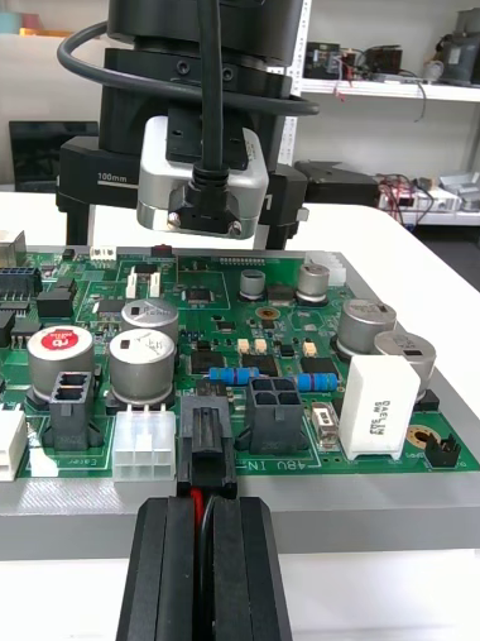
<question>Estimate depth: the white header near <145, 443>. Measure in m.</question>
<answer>0.113 metres</answer>
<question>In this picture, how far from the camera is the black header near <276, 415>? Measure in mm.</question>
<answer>119 millimetres</answer>
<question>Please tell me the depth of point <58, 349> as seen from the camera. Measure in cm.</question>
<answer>13.3 centimetres</answer>
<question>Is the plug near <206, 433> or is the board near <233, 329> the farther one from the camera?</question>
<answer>the board</answer>
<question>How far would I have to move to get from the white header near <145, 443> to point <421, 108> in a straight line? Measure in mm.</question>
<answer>2925 millimetres</answer>
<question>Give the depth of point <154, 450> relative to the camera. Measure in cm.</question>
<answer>11.1 centimetres</answer>
